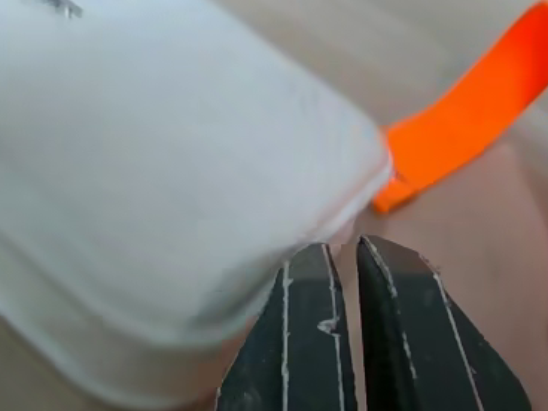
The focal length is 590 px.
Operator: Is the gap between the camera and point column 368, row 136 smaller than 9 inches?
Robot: Yes.
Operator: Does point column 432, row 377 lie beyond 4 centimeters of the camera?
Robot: Yes.
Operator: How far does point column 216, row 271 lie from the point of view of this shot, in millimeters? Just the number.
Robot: 94
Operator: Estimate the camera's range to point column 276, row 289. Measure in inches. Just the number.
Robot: 3.0
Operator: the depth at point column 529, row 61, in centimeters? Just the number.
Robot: 19.0
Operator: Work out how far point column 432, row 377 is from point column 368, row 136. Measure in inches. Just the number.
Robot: 3.2
